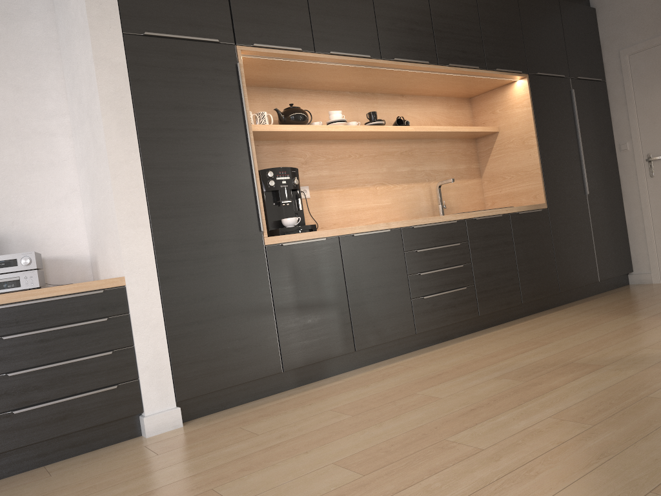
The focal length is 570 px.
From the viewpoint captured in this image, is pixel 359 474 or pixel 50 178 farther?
pixel 50 178

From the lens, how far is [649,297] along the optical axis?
176 inches

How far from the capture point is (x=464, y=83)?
4.53 metres

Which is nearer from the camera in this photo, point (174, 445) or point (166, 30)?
point (174, 445)

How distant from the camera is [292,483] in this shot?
1873 millimetres

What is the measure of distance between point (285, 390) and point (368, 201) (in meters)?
1.71

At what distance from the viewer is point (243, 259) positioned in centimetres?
301

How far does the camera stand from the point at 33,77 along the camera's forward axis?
3.04 metres

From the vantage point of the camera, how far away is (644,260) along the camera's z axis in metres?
5.23

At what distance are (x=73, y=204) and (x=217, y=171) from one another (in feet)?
2.75

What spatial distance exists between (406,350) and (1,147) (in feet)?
8.47

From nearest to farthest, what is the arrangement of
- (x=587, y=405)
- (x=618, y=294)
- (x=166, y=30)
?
(x=587, y=405), (x=166, y=30), (x=618, y=294)

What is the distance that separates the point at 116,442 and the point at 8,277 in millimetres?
895

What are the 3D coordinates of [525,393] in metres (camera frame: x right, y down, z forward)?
(0.84, 0.63, 2.47)

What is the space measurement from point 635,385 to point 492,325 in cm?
182

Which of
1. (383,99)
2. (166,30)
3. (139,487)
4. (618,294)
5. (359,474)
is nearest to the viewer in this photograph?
(359,474)

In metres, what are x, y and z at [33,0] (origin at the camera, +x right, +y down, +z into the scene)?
(-1.59, -1.33, 3.07)

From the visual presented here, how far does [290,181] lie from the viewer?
11.0 ft

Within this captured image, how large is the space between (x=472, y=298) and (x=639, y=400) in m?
1.85

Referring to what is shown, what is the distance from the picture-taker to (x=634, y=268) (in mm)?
5313

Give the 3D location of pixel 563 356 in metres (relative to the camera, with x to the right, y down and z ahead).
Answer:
(1.23, 0.57, 3.01)

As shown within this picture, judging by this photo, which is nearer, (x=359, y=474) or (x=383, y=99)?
(x=359, y=474)

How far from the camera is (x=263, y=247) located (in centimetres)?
308
